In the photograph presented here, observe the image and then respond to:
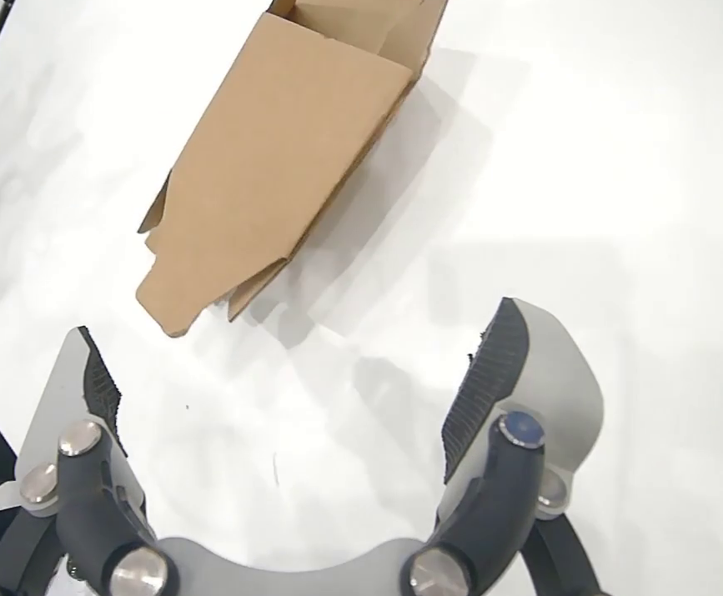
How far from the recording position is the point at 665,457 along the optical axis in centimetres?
15.8

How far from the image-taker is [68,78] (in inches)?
12.81

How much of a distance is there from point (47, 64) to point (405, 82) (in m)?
0.405

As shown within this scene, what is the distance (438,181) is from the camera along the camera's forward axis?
0.200 metres

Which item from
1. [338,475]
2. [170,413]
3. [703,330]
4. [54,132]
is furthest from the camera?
[54,132]

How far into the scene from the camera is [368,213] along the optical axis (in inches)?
8.27

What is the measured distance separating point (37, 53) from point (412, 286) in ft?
1.499

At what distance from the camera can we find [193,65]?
271 mm

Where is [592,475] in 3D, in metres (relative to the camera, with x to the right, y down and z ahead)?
(0.086, 0.069, 0.165)

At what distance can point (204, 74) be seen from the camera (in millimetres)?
266

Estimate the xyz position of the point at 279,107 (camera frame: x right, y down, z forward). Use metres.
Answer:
(-0.036, -0.079, 0.167)

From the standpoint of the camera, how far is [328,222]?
216 mm

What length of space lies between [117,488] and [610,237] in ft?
0.613

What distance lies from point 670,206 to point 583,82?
0.211ft

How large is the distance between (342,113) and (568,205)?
0.103m

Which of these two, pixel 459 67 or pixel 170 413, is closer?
pixel 459 67

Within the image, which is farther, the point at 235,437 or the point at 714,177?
the point at 235,437

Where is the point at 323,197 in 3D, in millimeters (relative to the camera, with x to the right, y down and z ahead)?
(-17, -37, 156)

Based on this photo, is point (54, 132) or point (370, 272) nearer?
point (370, 272)

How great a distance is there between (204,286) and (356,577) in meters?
0.137

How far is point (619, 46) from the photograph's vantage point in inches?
7.14

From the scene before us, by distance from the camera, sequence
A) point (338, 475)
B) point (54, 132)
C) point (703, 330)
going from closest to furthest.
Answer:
point (703, 330) → point (338, 475) → point (54, 132)

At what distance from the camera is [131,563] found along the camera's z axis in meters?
0.053
